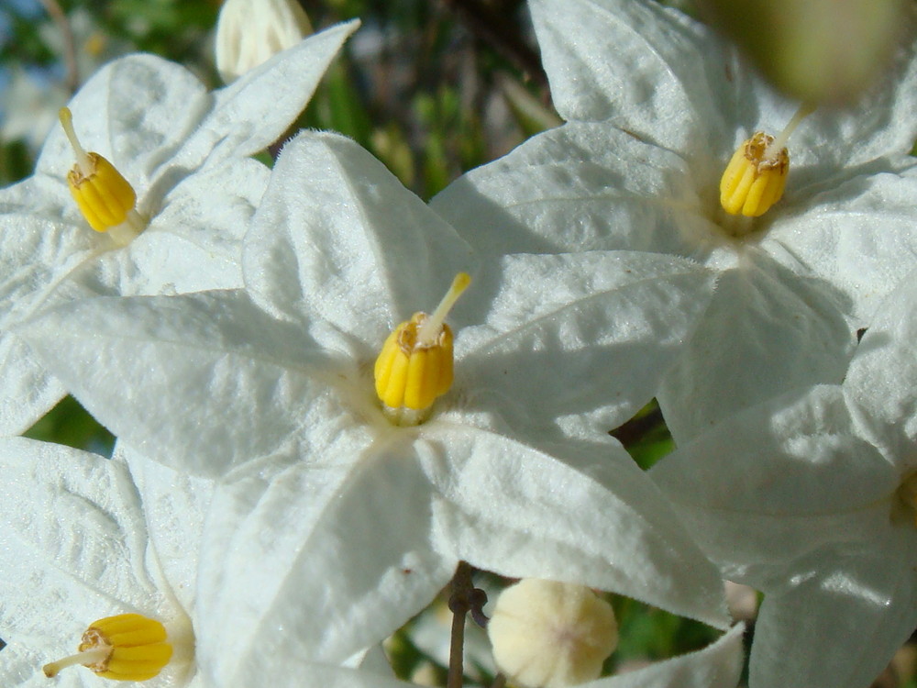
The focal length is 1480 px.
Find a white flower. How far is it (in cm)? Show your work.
Pixel: (341, 437)
Endpoints: (33, 327), (715, 574)
Span in pixels = sqrt((715 - 33)**2 + (574 - 327)**2) = 725 px
True span ~ 2.6 cm
Depth = focal length * true span / span in pixels = 1480 * 2.6 / 725 = 5.3 cm
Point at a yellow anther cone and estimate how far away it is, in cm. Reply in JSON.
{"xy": [418, 362], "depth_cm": 5.1}
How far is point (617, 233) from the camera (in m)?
0.060
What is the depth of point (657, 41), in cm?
6.6
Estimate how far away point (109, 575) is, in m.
0.062
